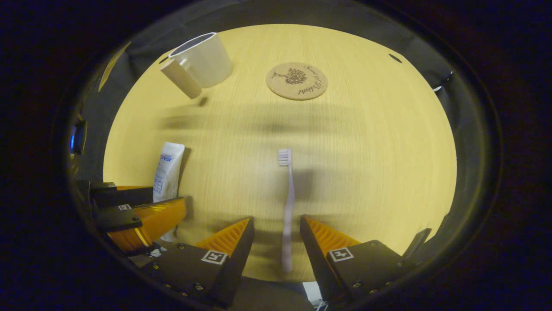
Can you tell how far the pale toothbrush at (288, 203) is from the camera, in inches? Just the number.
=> 5.6
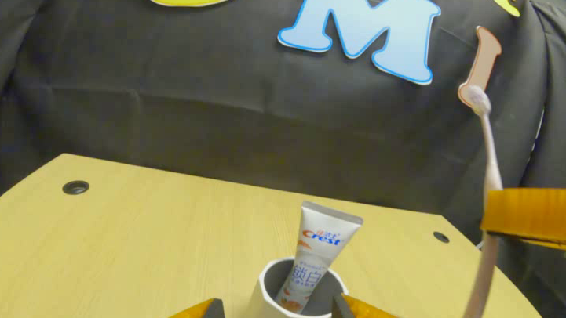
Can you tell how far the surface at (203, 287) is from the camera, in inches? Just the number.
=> 9.9
